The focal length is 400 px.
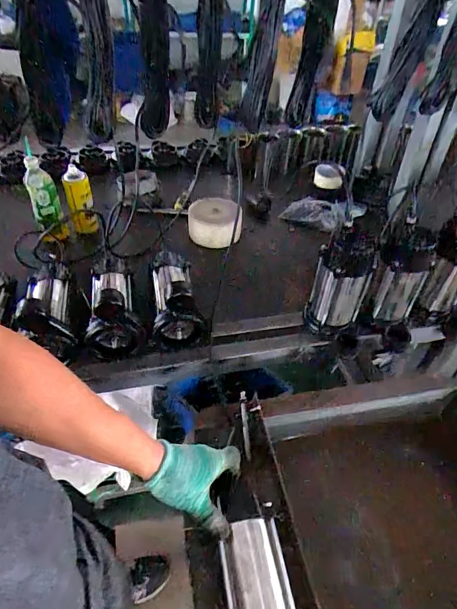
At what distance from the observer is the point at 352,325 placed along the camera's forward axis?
85.2cm

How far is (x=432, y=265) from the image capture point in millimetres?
782

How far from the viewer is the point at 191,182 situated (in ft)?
4.377

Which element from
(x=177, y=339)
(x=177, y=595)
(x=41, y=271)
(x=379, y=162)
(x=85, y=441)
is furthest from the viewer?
(x=379, y=162)

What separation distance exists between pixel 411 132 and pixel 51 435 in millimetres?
1227

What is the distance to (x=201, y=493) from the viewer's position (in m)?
0.499

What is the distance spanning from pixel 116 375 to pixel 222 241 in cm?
50.0

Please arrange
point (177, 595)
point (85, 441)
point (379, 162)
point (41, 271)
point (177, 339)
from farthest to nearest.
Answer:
1. point (379, 162)
2. point (177, 595)
3. point (41, 271)
4. point (177, 339)
5. point (85, 441)

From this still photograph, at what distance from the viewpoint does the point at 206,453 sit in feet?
1.747

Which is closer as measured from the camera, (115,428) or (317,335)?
(115,428)

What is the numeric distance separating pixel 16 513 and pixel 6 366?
0.167 m

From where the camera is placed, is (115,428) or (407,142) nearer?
(115,428)

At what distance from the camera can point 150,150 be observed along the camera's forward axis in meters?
1.366

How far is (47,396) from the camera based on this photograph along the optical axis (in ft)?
1.420

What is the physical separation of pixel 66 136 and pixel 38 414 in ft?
3.818

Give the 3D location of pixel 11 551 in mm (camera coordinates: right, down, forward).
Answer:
(-156, 177, 285)

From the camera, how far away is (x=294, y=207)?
4.119ft

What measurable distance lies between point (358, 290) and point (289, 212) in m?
0.526

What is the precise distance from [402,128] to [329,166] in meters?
0.226

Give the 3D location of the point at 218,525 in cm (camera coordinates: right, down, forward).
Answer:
(-1.2, 27.7, 49.8)

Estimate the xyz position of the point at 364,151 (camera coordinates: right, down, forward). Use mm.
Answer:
(408, -458, 1190)

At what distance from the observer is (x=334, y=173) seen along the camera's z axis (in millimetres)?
1203

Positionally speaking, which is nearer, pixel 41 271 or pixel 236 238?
pixel 41 271
